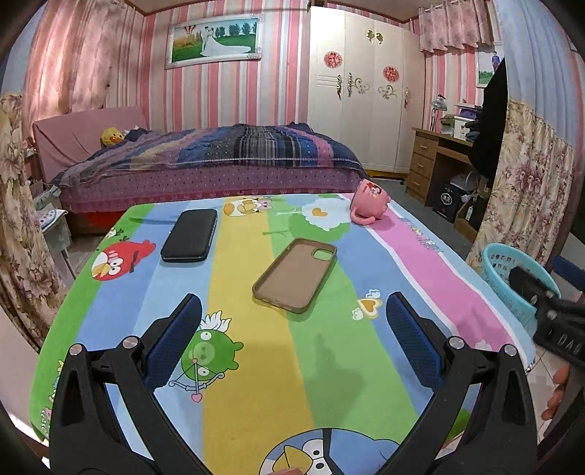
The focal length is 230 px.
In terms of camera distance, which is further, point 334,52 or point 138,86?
point 138,86

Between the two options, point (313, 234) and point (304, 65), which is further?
point (304, 65)

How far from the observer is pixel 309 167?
1143mm

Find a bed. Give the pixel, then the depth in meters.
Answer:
[204,161], 1.065 meters

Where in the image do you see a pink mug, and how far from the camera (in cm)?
(369,207), 44.6 cm

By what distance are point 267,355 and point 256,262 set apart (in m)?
0.155

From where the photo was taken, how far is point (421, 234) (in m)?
0.421

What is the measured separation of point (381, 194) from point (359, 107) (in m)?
2.349

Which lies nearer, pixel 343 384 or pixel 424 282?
pixel 343 384

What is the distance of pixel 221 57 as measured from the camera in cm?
219.6

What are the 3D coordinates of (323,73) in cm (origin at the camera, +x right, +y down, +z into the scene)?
(33.7, -174.2, 202.2)

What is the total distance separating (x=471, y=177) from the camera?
1.454m

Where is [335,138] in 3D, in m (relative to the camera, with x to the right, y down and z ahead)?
(0.500, -1.080, 2.411)

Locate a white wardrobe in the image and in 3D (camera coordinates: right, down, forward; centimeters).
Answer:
(361, 91), at (79.8, -162.6, 215.8)

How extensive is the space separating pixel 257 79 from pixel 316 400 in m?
3.189

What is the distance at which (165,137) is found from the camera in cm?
196.0

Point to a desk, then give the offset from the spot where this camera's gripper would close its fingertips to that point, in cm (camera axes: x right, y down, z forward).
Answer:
(256, 365), offset (-3.5, 9.5, 6.1)

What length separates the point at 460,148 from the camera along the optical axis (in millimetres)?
1450

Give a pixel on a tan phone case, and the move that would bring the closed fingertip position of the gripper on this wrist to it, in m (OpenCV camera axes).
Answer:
[296, 273], offset (0.006, 0.022, 0.182)

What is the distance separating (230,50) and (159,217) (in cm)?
295.6

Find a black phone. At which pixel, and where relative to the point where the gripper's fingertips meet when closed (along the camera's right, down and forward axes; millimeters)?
(189, 234), offset (-178, -32, 234)

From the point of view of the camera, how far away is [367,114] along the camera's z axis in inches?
90.42

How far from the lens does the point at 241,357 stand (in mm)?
198
